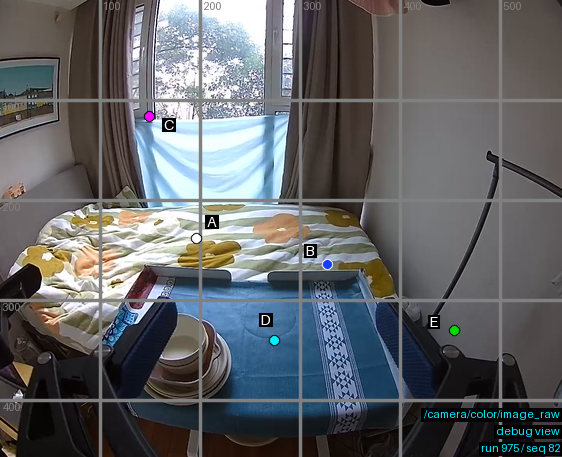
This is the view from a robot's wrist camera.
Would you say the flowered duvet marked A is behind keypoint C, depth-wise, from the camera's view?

no

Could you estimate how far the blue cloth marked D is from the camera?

0.54m

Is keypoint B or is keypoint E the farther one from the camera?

keypoint B

